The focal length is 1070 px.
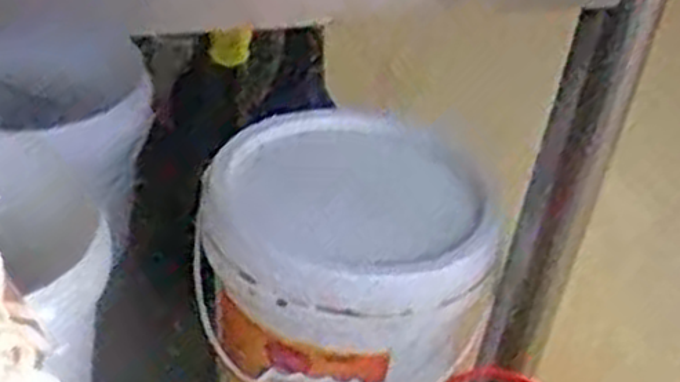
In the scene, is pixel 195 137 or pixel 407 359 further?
pixel 195 137

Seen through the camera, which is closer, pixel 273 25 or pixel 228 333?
pixel 228 333

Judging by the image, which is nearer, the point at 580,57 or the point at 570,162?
the point at 580,57

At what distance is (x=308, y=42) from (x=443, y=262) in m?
0.216

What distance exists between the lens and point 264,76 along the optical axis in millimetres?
881

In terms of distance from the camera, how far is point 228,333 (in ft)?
2.535

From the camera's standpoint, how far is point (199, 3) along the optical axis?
862 mm

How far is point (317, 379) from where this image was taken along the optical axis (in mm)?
751

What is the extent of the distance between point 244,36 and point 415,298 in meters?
0.277

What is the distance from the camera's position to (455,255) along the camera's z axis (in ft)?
2.427

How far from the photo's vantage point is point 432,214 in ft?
2.522

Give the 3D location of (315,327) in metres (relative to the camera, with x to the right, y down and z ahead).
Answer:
(-0.017, 0.092, 0.716)

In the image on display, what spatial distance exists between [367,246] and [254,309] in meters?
0.091

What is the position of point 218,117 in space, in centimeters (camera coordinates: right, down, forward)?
(-10.1, -6.0, 90.2)

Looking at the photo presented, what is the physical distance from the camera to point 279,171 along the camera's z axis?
0.798 m

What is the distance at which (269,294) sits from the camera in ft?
2.358

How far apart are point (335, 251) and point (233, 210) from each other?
0.262 ft

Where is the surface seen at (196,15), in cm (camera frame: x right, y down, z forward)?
(-11.4, -13.9, 87.2)

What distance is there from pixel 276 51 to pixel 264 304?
0.771ft

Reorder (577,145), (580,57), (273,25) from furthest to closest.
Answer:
(273,25), (577,145), (580,57)

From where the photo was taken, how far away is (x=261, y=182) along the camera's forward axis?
31.10 inches

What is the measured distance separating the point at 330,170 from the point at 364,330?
0.449 feet

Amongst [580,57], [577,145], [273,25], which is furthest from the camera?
[273,25]
